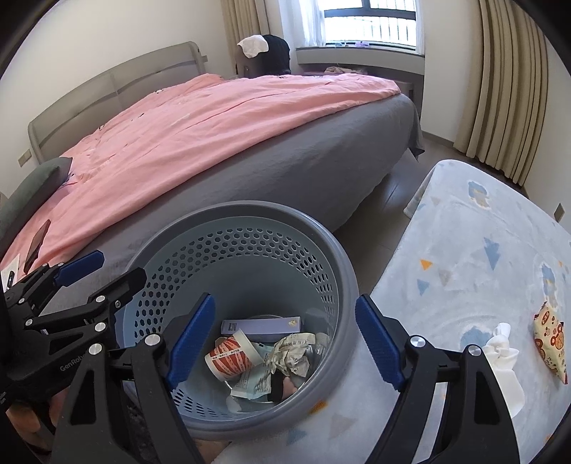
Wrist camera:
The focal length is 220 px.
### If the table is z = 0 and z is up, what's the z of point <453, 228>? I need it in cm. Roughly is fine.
0 centimetres.

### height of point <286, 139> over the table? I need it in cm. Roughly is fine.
2 centimetres.

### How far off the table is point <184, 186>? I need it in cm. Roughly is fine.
3 centimetres.

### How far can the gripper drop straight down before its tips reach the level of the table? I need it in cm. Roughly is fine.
6 centimetres.

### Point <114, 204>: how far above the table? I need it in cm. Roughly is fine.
6 centimetres.

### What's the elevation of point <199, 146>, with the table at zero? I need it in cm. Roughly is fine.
6 centimetres.

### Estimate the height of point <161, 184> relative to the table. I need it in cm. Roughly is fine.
5 centimetres.

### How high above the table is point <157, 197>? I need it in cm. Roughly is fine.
4 centimetres.

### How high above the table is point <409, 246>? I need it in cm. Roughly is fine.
0 centimetres.

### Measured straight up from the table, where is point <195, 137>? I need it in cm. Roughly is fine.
7 centimetres.

